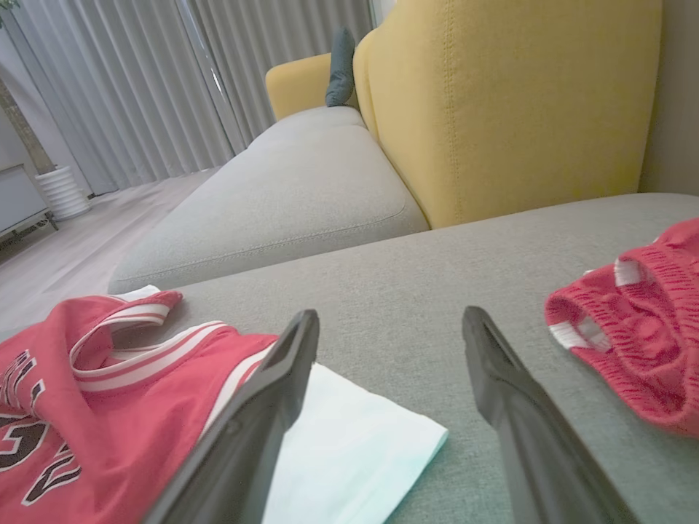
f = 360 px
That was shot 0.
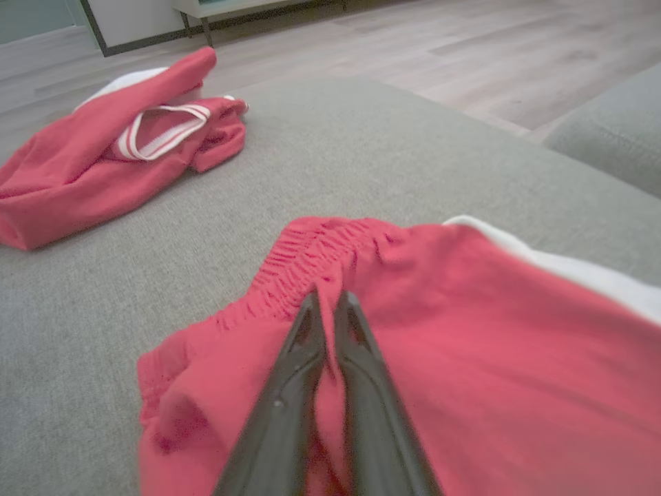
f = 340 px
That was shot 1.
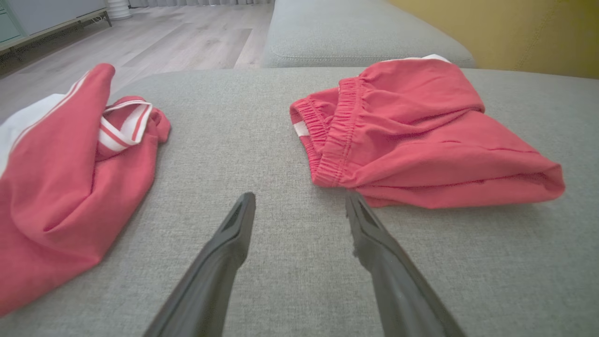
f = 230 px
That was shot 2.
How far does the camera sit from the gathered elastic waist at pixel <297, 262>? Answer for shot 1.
From the look of it, the gathered elastic waist at pixel <297, 262> is 0.147 m from the camera.
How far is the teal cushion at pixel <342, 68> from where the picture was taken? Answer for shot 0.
The estimated depth of the teal cushion at pixel <342, 68> from the camera is 2.242 m.
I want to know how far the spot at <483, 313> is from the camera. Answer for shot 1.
The z-distance from the camera to the spot at <483, 313> is 0.141 m.
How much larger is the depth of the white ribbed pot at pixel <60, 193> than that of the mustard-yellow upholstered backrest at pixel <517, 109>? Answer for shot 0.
The additional distance from the camera to the white ribbed pot at pixel <60, 193>, beyond the mustard-yellow upholstered backrest at pixel <517, 109>, is 2.601 m.
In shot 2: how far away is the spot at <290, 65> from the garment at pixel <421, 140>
A straight line from the garment at pixel <421, 140> to the spot at <290, 65> would be 0.466 m long.
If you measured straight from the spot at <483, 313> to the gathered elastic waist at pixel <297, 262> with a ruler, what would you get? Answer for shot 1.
The gathered elastic waist at pixel <297, 262> lies at a distance from the spot at <483, 313> of about 0.081 m.
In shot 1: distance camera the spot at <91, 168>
The range from the camera to the spot at <91, 168> is 0.221 m.
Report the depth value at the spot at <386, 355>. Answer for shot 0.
From the look of it, the spot at <386, 355> is 0.223 m from the camera.
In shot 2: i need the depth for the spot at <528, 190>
Measured from the camera, the spot at <528, 190> is 0.145 m away.
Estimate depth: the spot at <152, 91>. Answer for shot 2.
The distance between the lens and the spot at <152, 91> is 0.322 m.
